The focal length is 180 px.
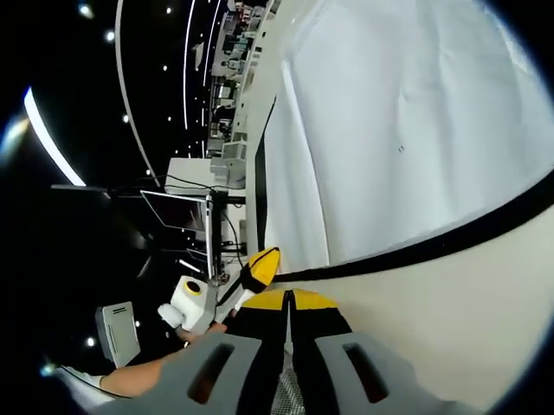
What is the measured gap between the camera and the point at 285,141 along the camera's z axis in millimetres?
224

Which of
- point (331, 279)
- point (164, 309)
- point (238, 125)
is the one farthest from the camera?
point (238, 125)

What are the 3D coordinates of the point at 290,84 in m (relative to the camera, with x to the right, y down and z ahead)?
(0.008, -0.166, 0.196)

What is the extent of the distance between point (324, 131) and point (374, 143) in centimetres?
5.5

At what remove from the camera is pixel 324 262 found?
0.12m

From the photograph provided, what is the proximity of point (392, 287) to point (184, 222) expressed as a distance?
31.21 inches

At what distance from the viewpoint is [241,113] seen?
7.656ft

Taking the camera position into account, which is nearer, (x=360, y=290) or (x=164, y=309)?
(x=360, y=290)

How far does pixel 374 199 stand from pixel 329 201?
0.04m

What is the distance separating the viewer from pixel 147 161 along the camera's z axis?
9.645 ft

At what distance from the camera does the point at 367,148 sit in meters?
0.08

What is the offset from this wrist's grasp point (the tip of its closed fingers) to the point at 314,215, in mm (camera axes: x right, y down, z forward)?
(19, -59, 15)

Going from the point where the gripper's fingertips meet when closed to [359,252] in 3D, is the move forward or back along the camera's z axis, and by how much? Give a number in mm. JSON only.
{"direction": "back", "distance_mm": 35}

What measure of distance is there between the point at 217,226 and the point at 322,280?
0.54 meters

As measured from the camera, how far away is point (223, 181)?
4059 mm

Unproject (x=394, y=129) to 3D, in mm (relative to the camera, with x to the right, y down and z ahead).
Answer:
(49, -36, 64)

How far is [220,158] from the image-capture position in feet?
11.51

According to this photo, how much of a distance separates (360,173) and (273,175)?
0.21m

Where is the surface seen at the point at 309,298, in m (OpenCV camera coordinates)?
(0.015, 0.050, 0.097)

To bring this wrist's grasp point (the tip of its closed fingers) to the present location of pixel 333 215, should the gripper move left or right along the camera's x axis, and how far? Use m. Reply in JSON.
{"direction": "right", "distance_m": 0.028}

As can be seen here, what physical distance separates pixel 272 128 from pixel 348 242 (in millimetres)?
274

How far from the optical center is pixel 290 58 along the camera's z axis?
19.4 centimetres

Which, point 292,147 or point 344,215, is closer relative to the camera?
point 344,215

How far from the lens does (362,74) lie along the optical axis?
78 mm

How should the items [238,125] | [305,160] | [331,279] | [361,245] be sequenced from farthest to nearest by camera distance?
1. [238,125]
2. [305,160]
3. [331,279]
4. [361,245]

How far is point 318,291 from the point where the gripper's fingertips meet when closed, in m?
0.03

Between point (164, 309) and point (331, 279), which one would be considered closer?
point (331, 279)
